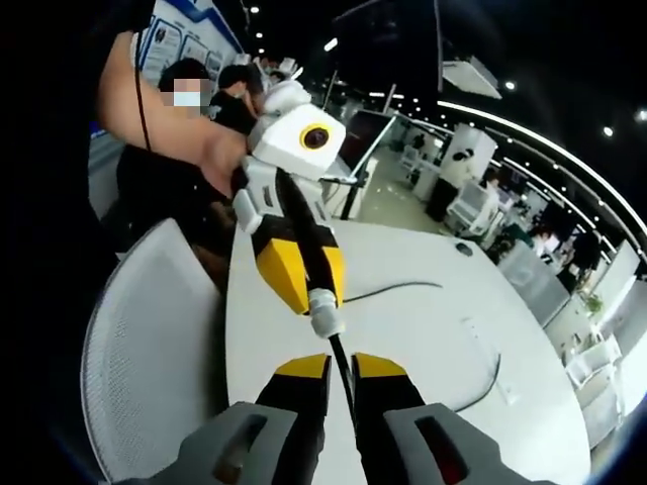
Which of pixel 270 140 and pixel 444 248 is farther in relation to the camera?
pixel 444 248

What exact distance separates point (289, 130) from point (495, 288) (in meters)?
0.97

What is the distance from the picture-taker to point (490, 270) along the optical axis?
847 millimetres

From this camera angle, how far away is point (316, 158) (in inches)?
7.30

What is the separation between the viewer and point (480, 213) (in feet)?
7.36

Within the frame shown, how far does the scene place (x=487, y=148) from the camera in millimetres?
3476

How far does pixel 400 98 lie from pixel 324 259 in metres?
6.04

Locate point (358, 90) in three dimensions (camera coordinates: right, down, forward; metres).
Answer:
(0.579, -3.707, 3.879)

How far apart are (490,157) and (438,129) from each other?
146.3 centimetres

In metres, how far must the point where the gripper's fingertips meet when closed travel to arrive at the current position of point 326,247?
0.07

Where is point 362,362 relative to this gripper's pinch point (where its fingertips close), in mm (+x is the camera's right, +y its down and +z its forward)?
(10, -7, -31)

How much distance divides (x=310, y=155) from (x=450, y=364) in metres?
0.48

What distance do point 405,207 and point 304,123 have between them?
134.72 inches

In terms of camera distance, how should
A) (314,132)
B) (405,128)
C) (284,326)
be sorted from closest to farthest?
(314,132), (284,326), (405,128)

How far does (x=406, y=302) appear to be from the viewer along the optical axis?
1.646 ft

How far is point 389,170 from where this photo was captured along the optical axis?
4587 millimetres

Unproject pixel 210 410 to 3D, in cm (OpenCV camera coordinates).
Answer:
(-17.6, 23.0, 20.6)

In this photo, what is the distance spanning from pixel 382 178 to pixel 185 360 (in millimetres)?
4342

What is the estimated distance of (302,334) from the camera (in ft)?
1.17

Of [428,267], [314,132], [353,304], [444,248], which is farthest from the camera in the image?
[444,248]

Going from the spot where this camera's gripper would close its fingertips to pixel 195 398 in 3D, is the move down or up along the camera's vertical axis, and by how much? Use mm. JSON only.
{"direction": "down", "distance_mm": 148}

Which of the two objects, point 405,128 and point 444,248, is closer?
point 444,248

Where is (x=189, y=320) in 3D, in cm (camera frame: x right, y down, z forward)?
(-23.7, 11.4, 28.3)

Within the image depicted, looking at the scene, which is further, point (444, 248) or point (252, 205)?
point (444, 248)

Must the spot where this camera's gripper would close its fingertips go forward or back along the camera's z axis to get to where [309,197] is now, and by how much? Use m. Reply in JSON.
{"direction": "forward", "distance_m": 0.061}

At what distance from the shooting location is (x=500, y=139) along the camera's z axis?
3.29 meters

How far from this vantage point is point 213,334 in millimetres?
311
